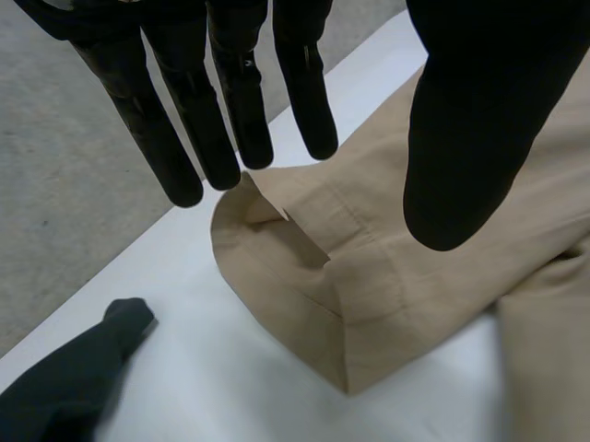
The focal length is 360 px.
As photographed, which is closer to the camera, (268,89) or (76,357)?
(76,357)

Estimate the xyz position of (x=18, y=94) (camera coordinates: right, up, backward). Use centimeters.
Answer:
(-35.1, 16.5, -45.5)

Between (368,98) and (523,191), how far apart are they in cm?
33.8

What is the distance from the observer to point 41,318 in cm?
50.0

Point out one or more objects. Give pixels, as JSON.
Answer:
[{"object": "doubled leg hem", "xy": [303, 268]}]

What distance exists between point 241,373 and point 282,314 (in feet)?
0.142

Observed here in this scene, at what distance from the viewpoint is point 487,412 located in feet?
0.458

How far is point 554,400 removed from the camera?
0.123 m

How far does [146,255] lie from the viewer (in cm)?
47.5

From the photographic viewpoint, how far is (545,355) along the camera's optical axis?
5.32 inches

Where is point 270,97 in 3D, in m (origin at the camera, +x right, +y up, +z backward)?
(-0.048, 0.243, -0.691)

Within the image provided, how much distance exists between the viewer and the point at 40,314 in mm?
498

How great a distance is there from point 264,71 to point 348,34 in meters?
0.244

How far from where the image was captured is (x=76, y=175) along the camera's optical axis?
1.656 ft

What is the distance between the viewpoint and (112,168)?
53.3 centimetres

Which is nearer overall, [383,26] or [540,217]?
[540,217]

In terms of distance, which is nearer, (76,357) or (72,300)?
(76,357)

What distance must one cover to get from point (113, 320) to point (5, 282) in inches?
11.76
